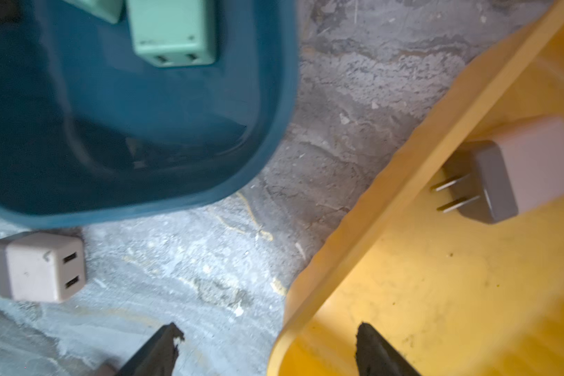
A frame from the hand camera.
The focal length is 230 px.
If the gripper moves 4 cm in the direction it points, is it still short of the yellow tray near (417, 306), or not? yes
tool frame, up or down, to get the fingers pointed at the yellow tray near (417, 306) down
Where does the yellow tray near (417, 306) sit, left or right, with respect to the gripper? right
